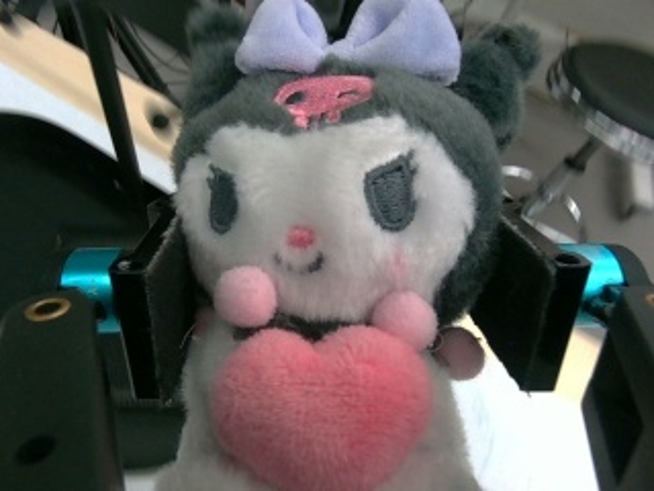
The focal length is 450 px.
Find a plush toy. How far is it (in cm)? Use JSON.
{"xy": [338, 199], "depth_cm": 7.5}
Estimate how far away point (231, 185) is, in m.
0.081
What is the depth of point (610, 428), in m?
0.071
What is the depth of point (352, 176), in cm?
7.5
